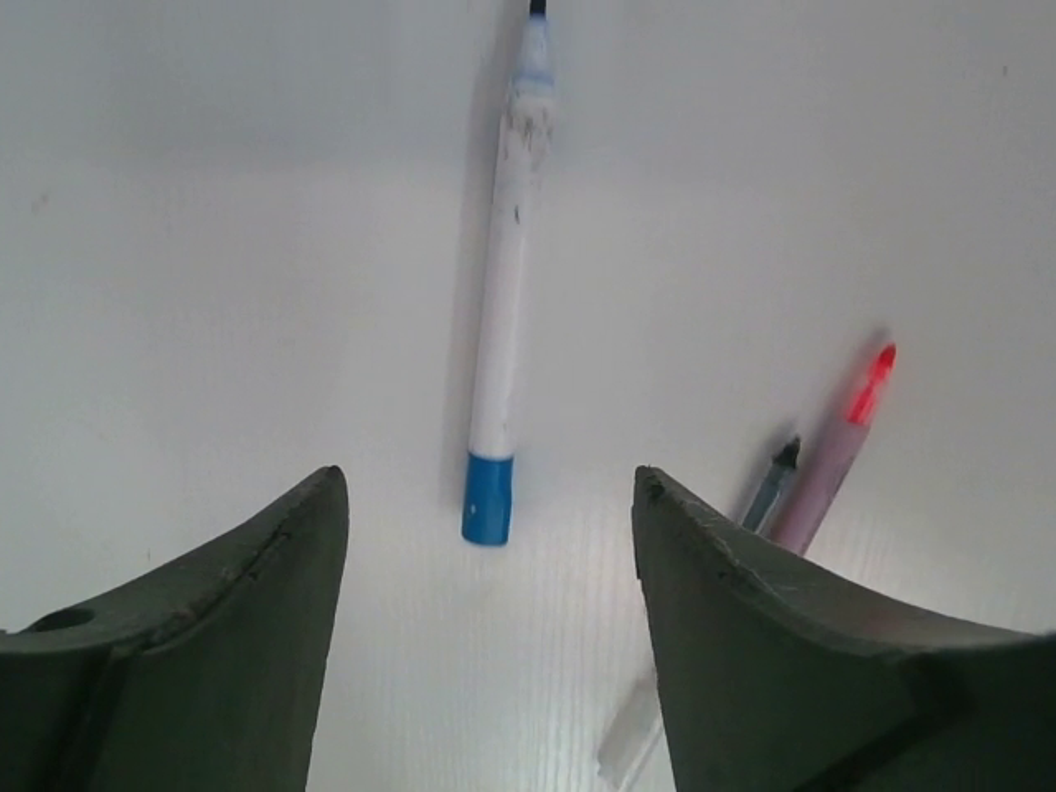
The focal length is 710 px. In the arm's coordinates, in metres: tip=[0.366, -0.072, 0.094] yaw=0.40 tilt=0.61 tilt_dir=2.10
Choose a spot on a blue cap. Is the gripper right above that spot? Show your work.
Blue cap: at (490, 471)
Spot straight below the gripper: (513, 387)
Offset right in the image: about -0.007 m
Offset up in the image: about -0.026 m
Image right, in the arm's axes = (cos(yaw), sin(yaw)) = (cos(0.40), sin(0.40)) = (0.921, 0.389)
Image up, in the arm's axes = (-sin(yaw), cos(yaw)) = (-0.389, 0.921)
Move = offset right * image right + offset up * image up = -0.007 * (0.921, 0.389) + (-0.026) * (-0.389, 0.921) = (0.004, -0.027) m
New position = tip + move = (0.366, -0.072) + (0.004, -0.027) = (0.370, -0.099) m
Distance to move = sqrt(0.004^2 + (-0.027)^2) = 0.027 m
Lined up (within 0.02 m)? 0.027 >= 0.02, so no
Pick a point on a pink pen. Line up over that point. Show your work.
Pink pen: at (820, 477)
Spot straight below the gripper: (513, 387)
Offset right in the image: about 0.099 m
Offset up in the image: about -0.029 m
Image right, in the arm's axes = (cos(yaw), sin(yaw)) = (cos(0.40), sin(0.40)) = (0.921, 0.389)
Image up, in the arm's axes = (-sin(yaw), cos(yaw)) = (-0.389, 0.921)
Move = offset right * image right + offset up * image up = 0.099 * (0.921, 0.389) + (-0.029) * (-0.389, 0.921) = (0.102, 0.012) m
New position = tip + move = (0.366, -0.072) + (0.102, 0.012) = (0.468, -0.060) m
Distance to move = sqrt(0.102^2 + 0.012^2) = 0.103 m
Lined up already (within 0.02 m)? 0.103 >= 0.02, so no
